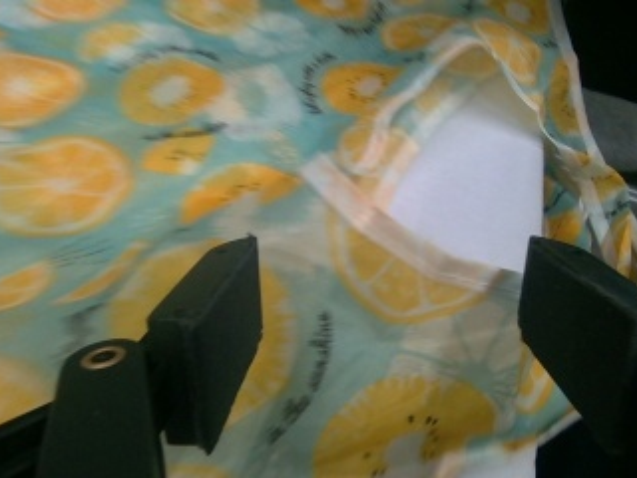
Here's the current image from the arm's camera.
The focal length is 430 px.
### How far are the surface at [26, 247] and the surface at [488, 449] from each other? Answer in a sentence.
The real-world distance between the surface at [26, 247] and the surface at [488, 449] is approximately 159 millimeters.

### distance camera the surface at [130, 295]
Answer in a sentence.
In camera coordinates, the surface at [130, 295] has a depth of 141 millimeters.

### In this image, which is closer: the surface at [213, 273] or the surface at [154, 78]? Answer in a sentence.
In the comparison between the surface at [213, 273] and the surface at [154, 78], the closer to the camera is the surface at [213, 273].

### Now determine: the surface at [58, 234] or the surface at [227, 78], which is farther from the camera? Answer in a sentence.
Between the surface at [58, 234] and the surface at [227, 78], the more distant from the lens is the surface at [227, 78].

### Distance of the surface at [130, 295] relative to the surface at [154, 78]? Answer in a sentence.
The straight-line distance between the surface at [154, 78] and the surface at [130, 295] is 113 millimeters.

